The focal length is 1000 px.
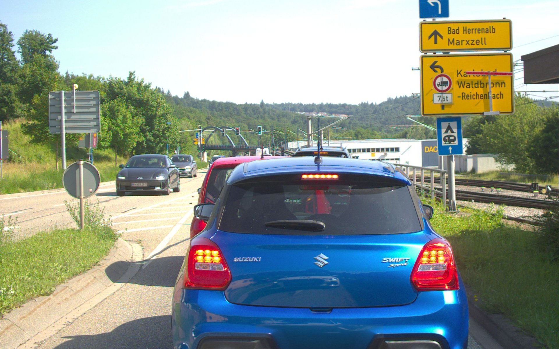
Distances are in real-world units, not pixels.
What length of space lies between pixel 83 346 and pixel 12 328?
2.11 ft

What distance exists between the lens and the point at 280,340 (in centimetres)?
547

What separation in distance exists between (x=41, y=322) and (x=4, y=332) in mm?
794

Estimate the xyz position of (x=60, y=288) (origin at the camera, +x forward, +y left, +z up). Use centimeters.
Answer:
(997, 217, -117)

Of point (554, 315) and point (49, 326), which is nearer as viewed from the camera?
point (554, 315)

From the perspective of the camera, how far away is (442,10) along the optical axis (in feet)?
63.8

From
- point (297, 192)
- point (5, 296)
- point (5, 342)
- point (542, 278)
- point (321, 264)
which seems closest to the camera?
point (321, 264)

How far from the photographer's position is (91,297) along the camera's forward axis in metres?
10.3

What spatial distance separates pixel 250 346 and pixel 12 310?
3.74 meters

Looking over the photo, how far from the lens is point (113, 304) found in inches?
395

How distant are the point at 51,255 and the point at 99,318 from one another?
3236mm

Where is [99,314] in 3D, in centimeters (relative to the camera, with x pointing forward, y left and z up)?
(942, 168, -135)

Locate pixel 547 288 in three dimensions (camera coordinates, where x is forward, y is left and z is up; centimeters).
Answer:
(965, -261, -113)

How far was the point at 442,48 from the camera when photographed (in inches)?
765

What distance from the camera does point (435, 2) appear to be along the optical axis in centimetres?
1951

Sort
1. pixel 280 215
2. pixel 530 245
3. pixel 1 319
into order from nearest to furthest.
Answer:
pixel 280 215, pixel 1 319, pixel 530 245

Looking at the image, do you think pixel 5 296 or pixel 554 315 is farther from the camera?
pixel 5 296

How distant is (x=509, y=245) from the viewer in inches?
519

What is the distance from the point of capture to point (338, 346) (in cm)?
546

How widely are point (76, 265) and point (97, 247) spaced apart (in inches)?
85.4

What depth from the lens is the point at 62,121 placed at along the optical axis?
60586mm

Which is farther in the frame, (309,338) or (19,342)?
(19,342)

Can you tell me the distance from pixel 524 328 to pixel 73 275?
513 centimetres
